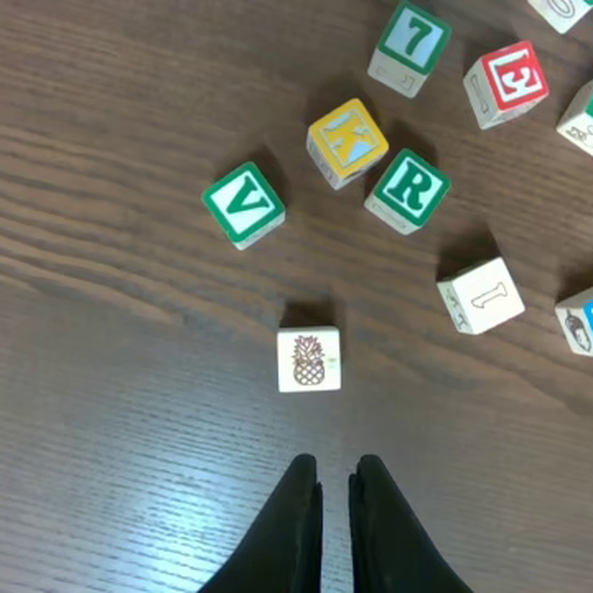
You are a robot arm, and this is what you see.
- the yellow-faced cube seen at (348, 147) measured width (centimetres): 3.4
